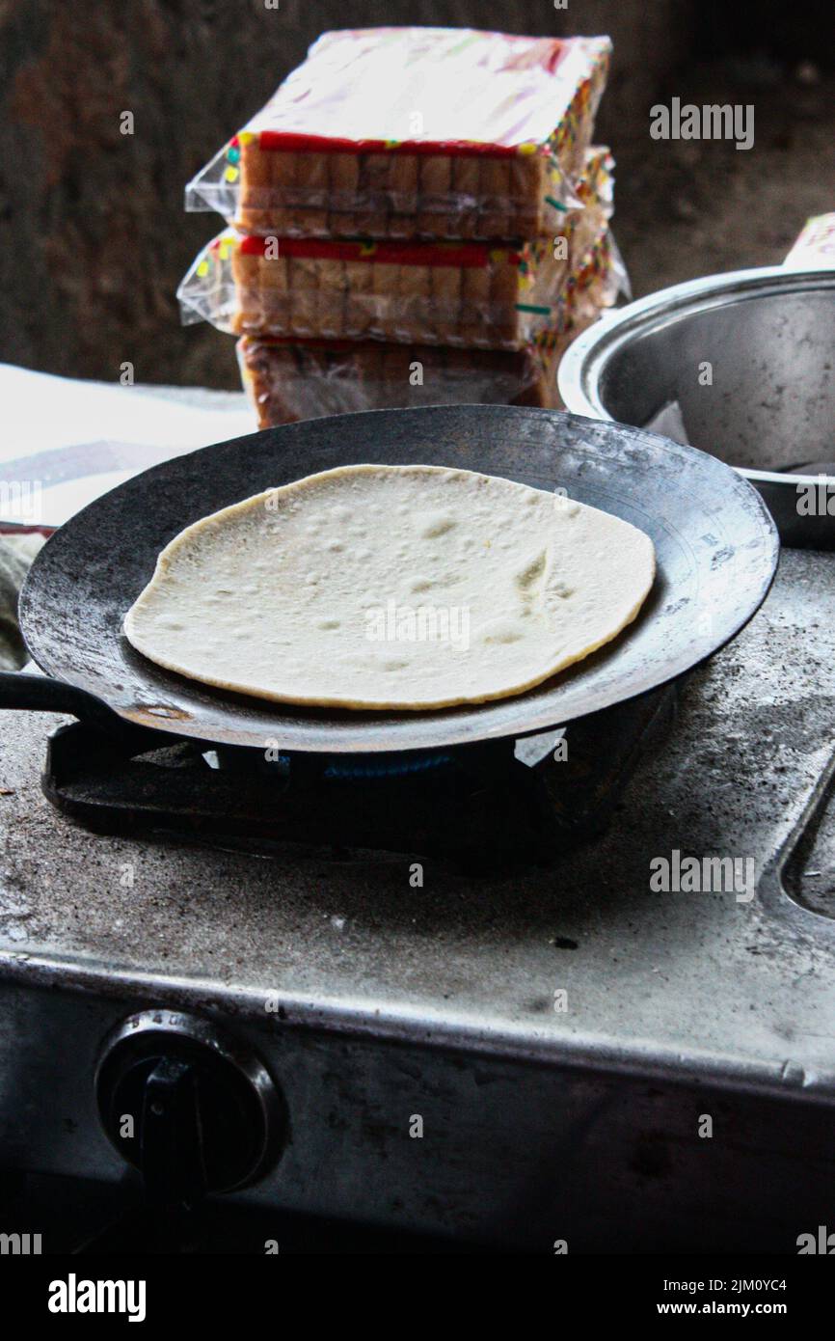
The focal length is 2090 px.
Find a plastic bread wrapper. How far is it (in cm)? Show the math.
Position in the image: (390, 288)
Edges: (177, 292), (583, 264)
Apparent size = √((583 - 177)² + (292 - 264)²) = 407 px
Physical size ≈ 20.6 cm
Distance from the camera = focal length · physical size / apparent size = 2090 · 20.6 / 407 = 105.8 cm
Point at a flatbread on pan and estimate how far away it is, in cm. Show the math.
Position in the image: (390, 590)
Edges: (129, 611), (652, 570)
Apparent size = √((652 - 129)² + (611 - 570)²) = 525 px
Physical size ≈ 19.6 cm
Distance from the camera = focal length · physical size / apparent size = 2090 · 19.6 / 525 = 78.0 cm
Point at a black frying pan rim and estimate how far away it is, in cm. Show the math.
Position in the image: (412, 716)
Edges: (26, 636), (770, 577)
Apparent size = √((770 - 26)² + (636 - 577)²) = 746 px
Physical size ≈ 24.1 cm
Distance from the camera = focal length · physical size / apparent size = 2090 · 24.1 / 746 = 67.5 cm
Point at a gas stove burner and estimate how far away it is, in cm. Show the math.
Position in the image: (364, 793)
Edges: (48, 798), (622, 787)
Apparent size = √((622 - 48)² + (798 - 787)²) = 574 px
Physical size ≈ 19.5 cm
Distance from the camera = focal length · physical size / apparent size = 2090 · 19.5 / 574 = 71.0 cm
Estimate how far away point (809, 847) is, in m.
0.72
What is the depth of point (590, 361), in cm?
95.3
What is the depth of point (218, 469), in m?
0.83
